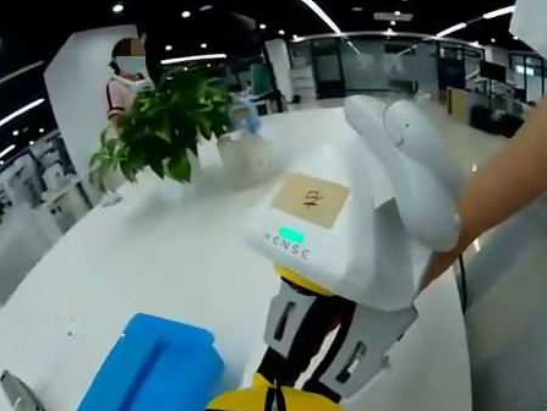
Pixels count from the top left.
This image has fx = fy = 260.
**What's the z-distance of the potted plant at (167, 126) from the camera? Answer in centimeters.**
49.7

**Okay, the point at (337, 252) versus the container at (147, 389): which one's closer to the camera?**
point at (337, 252)

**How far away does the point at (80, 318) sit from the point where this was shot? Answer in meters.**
0.352

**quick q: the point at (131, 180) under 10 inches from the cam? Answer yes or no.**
No

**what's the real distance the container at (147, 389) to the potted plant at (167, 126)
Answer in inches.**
18.8

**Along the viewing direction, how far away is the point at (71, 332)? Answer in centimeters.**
32.5

